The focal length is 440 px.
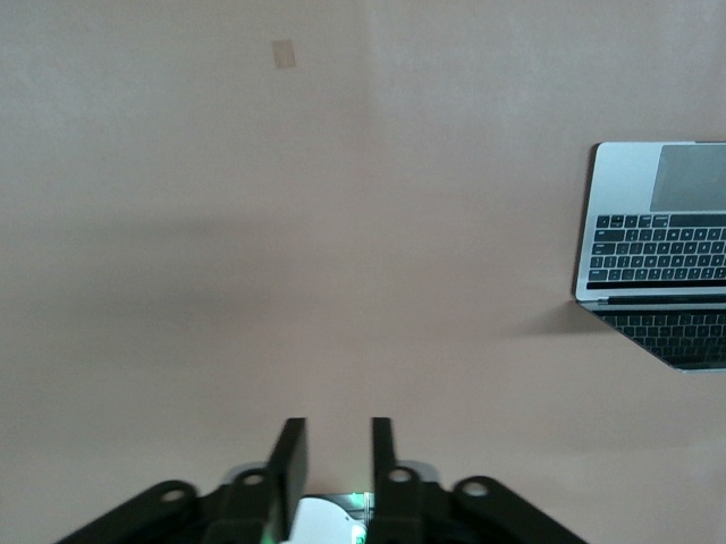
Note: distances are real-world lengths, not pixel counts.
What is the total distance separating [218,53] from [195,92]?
0.166ft

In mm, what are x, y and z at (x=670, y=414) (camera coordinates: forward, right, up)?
(674, 471, -213)

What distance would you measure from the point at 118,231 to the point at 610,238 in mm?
637

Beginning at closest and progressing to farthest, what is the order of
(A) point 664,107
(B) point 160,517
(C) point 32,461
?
1. (B) point 160,517
2. (A) point 664,107
3. (C) point 32,461

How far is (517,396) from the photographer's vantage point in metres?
0.652

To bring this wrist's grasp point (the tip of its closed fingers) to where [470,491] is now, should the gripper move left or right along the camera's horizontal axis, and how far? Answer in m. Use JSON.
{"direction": "right", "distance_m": 0.036}

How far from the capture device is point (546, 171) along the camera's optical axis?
55.1cm

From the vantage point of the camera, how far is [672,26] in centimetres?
50.5

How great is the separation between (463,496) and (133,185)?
0.555 meters

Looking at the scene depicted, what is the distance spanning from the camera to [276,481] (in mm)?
122

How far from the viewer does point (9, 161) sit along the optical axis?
52.2cm

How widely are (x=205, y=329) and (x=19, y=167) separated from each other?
0.294 metres

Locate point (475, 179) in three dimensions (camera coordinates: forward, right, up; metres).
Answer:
(0.551, 0.137, 0.122)

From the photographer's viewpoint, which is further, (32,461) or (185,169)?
(32,461)

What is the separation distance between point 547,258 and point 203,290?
46.0 centimetres

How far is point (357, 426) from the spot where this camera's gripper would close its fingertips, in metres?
0.519

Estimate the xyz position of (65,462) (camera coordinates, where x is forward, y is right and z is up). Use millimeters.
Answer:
(658, -455, -282)

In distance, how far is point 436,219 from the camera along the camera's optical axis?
22.24 inches

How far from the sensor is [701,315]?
1.869ft

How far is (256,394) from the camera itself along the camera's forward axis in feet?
2.079

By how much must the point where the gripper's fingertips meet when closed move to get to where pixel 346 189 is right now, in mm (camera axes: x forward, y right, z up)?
(384, -15, 171)

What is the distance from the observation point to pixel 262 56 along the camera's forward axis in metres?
0.498

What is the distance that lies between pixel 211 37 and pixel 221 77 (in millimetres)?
42

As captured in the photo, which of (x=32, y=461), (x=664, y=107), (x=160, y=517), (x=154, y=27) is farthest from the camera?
(x=32, y=461)

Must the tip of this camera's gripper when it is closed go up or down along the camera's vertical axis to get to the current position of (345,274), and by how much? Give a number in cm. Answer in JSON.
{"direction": "up", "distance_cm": 6.5}

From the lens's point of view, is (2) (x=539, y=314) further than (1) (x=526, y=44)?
Yes

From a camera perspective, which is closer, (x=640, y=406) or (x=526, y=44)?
(x=526, y=44)
